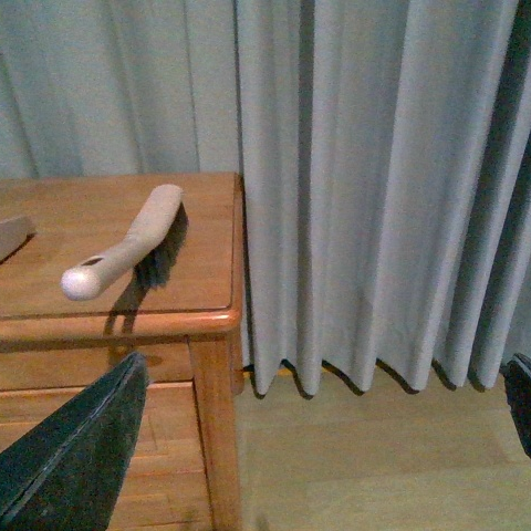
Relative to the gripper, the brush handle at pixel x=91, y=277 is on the left.
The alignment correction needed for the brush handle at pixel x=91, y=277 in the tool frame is 14 cm to the left and 8 cm down.
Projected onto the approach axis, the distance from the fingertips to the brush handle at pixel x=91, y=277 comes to 17 cm.
